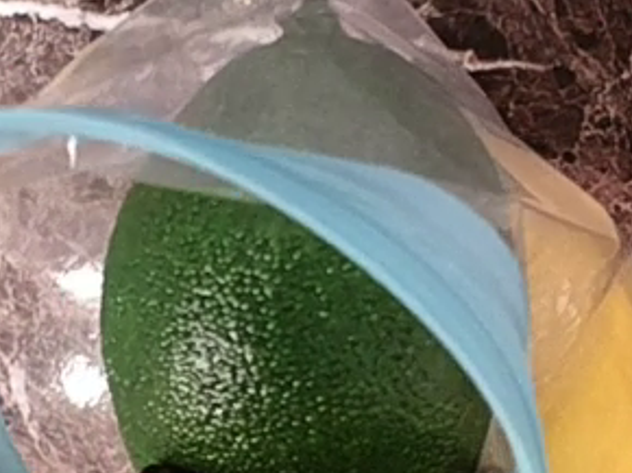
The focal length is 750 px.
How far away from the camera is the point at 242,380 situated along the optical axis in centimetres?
8.7

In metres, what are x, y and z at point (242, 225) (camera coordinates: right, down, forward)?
(-0.009, -0.001, 0.088)

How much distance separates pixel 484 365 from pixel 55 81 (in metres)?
0.181

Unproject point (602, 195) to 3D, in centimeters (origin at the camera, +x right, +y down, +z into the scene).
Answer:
(7.3, -0.9, 18.2)

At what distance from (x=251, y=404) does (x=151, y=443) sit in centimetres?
1.8

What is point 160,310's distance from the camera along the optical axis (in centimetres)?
9.1

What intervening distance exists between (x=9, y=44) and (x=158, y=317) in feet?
0.558

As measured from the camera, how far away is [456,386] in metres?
0.089

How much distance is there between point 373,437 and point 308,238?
25mm

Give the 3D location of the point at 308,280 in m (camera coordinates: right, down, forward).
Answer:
(-0.001, 0.005, 0.086)

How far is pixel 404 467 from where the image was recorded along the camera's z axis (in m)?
0.090

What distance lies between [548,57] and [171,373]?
5.33 inches

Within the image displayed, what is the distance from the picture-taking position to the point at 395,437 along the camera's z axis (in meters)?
0.088

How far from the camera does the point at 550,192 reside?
0.584 feet

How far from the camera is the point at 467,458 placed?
9.4 centimetres

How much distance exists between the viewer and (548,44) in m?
0.182

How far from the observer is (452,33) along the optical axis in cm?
18.8

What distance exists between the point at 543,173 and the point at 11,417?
0.185 meters
